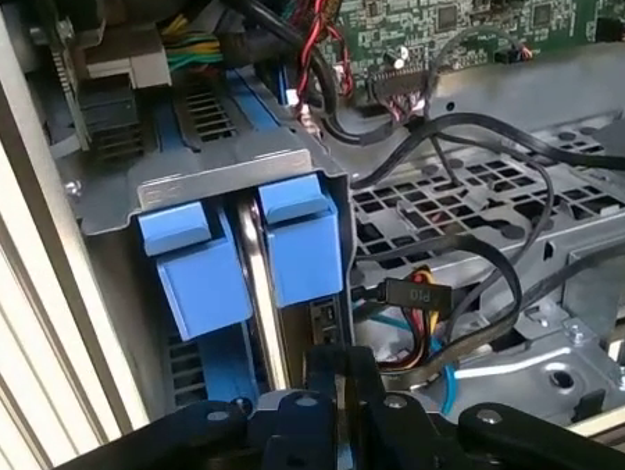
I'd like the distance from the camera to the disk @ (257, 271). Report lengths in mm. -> 162 millimetres, roughly.
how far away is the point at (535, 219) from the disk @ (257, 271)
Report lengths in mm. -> The distance is about 170 millimetres.
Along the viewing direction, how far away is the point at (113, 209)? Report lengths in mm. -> Approximately 141 millimetres.
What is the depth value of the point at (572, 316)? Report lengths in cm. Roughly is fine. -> Roughly 28 centimetres.
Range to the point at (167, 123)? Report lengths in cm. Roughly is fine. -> I'd estimate 20 centimetres.
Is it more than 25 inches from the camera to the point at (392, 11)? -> No
